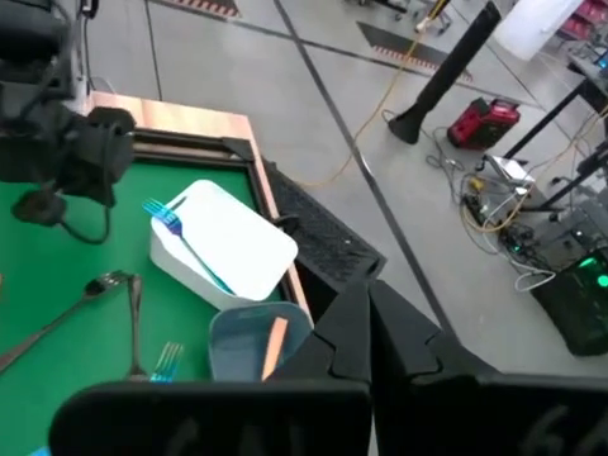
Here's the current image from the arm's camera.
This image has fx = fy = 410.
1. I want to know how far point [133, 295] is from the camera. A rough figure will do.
about 58 cm
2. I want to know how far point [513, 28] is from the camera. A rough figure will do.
about 481 cm
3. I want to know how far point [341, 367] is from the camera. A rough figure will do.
about 6 cm
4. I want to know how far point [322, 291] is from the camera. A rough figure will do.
about 114 cm
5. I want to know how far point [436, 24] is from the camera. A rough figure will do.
about 463 cm
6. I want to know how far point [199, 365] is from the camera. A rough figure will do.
about 56 cm
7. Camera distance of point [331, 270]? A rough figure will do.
about 115 cm
